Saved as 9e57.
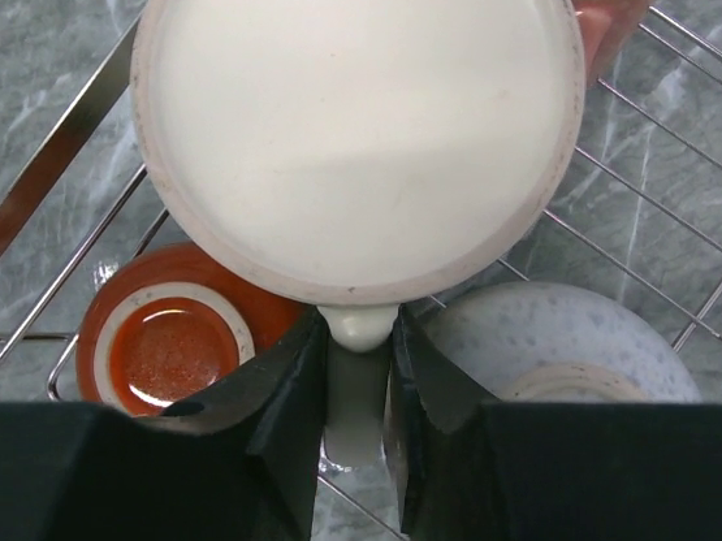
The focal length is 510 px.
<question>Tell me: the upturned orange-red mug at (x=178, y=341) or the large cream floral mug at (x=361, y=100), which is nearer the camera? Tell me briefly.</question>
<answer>I'd say the large cream floral mug.</answer>
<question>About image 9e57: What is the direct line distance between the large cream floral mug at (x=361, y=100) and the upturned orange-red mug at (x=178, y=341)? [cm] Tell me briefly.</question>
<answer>Best guess: 9.9 cm.</answer>
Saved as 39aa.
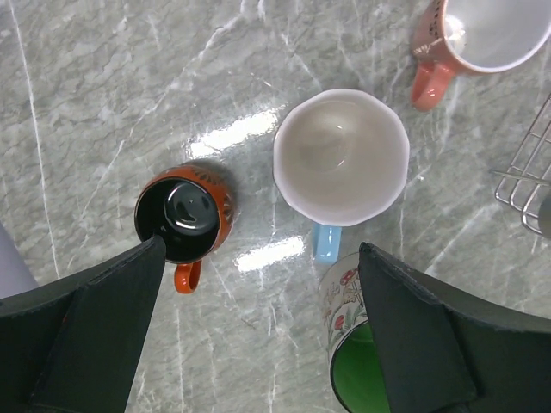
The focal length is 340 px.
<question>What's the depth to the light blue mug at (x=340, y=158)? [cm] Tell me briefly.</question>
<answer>Maybe 31.2 cm.</answer>
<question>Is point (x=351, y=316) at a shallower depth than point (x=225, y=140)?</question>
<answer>Yes.</answer>
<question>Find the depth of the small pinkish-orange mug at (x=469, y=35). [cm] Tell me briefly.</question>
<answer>27.9 cm or so.</answer>
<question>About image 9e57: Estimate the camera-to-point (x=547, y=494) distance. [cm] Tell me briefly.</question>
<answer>3.1 cm or so.</answer>
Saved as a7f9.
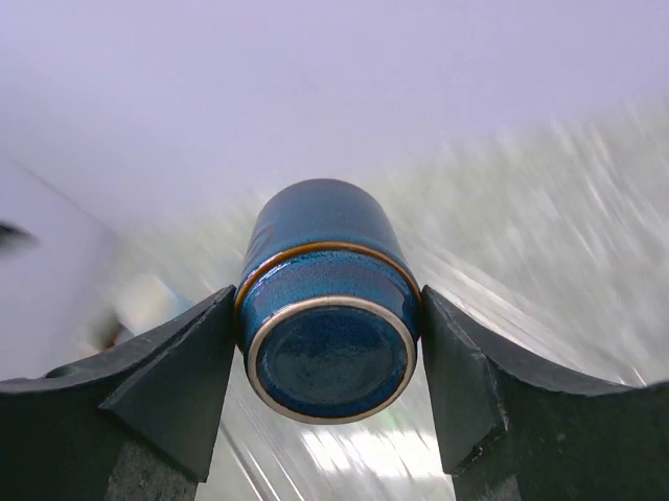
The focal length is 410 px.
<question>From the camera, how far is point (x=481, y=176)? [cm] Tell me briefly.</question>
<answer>Its depth is about 66.3 cm.</answer>
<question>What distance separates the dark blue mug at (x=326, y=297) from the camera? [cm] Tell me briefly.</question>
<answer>About 11.4 cm.</answer>
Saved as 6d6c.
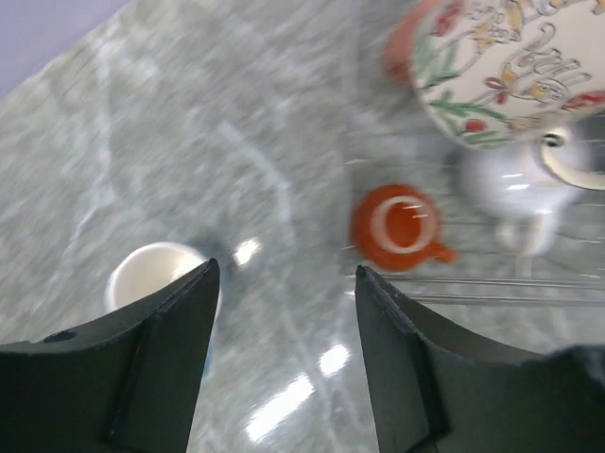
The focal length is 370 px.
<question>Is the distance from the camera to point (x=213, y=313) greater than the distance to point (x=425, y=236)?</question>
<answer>No.</answer>
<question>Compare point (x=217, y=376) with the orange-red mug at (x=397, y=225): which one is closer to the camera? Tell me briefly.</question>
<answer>The orange-red mug at (x=397, y=225), it seems.</answer>
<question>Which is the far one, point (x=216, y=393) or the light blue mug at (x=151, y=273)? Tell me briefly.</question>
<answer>My answer is point (x=216, y=393).</answer>
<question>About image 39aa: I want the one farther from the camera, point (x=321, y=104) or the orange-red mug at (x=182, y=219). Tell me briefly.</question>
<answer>The more distant is the orange-red mug at (x=182, y=219).</answer>
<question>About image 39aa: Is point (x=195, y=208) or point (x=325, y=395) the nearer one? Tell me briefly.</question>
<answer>The nearer one is point (x=195, y=208).</answer>
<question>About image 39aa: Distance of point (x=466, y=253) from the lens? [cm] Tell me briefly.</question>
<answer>Depth: 33.1 cm.</answer>
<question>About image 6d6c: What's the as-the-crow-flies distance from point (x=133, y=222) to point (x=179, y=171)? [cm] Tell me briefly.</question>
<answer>Looks like 7.2 cm.</answer>
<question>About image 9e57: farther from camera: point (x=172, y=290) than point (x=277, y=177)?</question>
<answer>Yes.</answer>
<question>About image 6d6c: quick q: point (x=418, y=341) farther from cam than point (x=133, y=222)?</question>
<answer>No.</answer>
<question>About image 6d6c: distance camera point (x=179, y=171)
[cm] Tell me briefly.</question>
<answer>It's 39.6 cm away.</answer>
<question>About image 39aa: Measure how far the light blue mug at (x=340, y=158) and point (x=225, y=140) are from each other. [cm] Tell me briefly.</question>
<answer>Best guess: 10.7 cm.</answer>
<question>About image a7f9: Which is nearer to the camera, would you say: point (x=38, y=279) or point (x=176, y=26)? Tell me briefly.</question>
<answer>Point (x=176, y=26) is in front.</answer>
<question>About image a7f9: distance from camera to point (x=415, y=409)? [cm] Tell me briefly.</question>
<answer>About 50.1 cm.</answer>
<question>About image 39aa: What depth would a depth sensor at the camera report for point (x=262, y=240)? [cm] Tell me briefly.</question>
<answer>33.6 cm from the camera.</answer>
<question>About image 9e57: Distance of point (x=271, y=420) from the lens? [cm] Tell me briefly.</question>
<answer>The depth is 7.4 cm.</answer>
